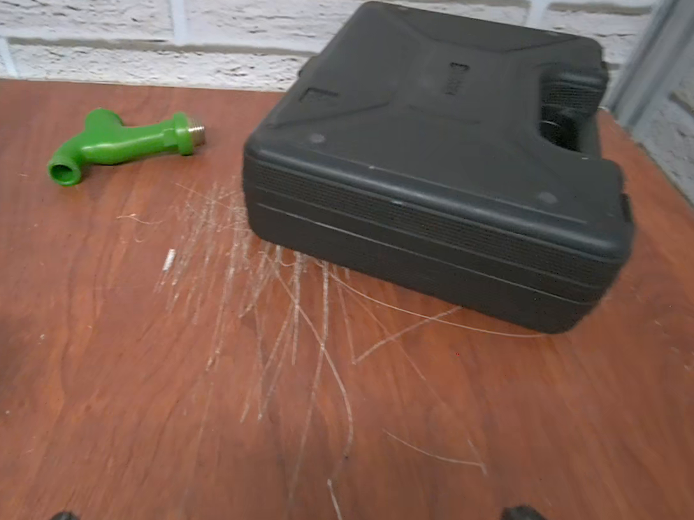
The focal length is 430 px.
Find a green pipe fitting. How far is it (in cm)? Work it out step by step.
Position in the image: (122, 144)
Endpoints: (52, 156), (189, 120)
Span in pixels = √((189 − 52)² + (156 − 120)²) = 142 px
Real span ≈ 9.1 cm
Depth = focal length × real span / span in pixels = 430 × 9.1 / 142 = 27.6 cm
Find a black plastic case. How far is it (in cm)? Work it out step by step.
Position in the image: (434, 168)
Endpoints: (286, 92), (631, 208)
Span in pixels = √((631 − 286)² + (208 − 92)²) = 364 px
Real span ≈ 17.7 cm
Depth = focal length × real span / span in pixels = 430 × 17.7 / 364 = 20.9 cm
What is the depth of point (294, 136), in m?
0.215
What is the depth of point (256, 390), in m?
0.196
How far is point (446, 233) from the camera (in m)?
0.205
